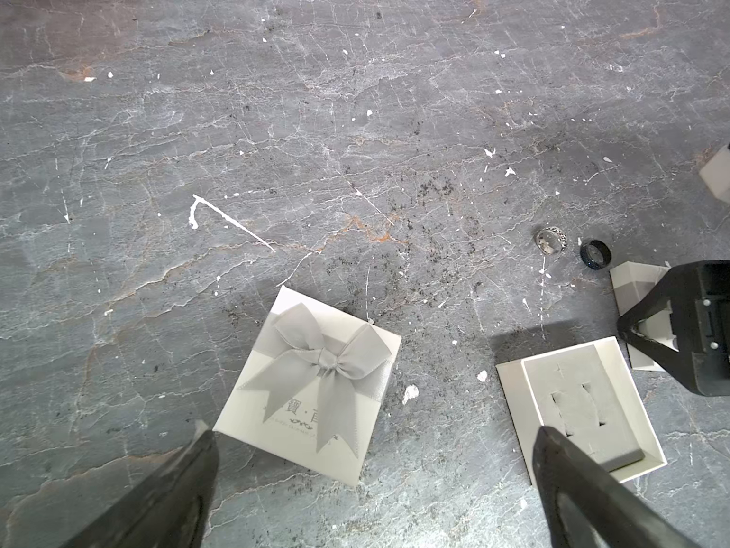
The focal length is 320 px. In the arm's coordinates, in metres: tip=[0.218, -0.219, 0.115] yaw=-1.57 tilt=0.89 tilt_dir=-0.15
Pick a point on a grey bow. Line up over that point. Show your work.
Grey bow: pixel (347, 366)
Spot straight below the gripper: (351, 439)
Error right in the picture ≈ -0.003 m
Error up in the picture ≈ 0.032 m
Picture right, in the arm's axes = (cos(yaw), sin(yaw)) = (cos(-1.57), sin(-1.57)) = (0.001, -1.000)
Picture up, in the arm's axes = (-sin(yaw), cos(yaw)) = (1.000, 0.001)
Move = error right × picture right + error up × picture up = -0.003 × (0.001, -1.000) + 0.032 × (1.000, 0.001) = (0.032, 0.003) m
New position = tip + move = (0.218, -0.219) + (0.032, 0.003) = (0.250, -0.216) m
Distance to move = √(0.032² + 0.003²) = 0.032 m
Lined up before moving (within 0.02 m)? 0.032 ≥ 0.02, so no
